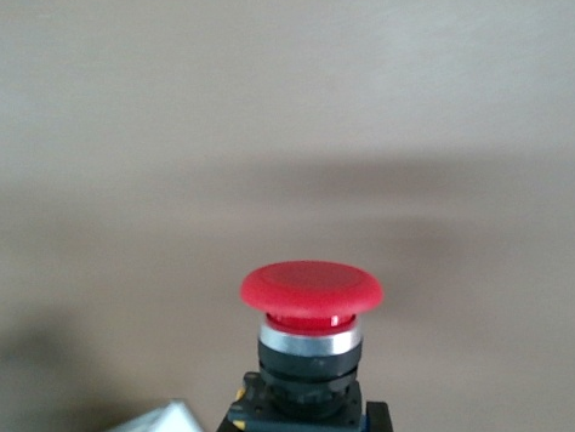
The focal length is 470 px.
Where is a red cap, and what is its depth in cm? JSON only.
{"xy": [311, 290], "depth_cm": 12.4}
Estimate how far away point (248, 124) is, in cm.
35.5
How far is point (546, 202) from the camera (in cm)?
34.0
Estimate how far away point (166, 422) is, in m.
0.412
